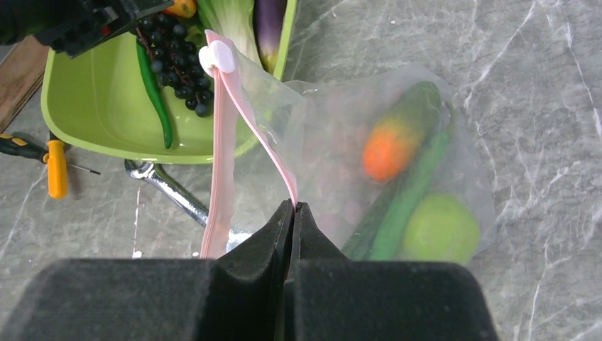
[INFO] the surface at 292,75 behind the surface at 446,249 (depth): 5.5 cm.
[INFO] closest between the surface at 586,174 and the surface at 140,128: The surface at 586,174.
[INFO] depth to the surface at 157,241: 39.2 cm.
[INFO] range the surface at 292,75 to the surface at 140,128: 21.6 cm.
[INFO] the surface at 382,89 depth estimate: 38.5 cm.
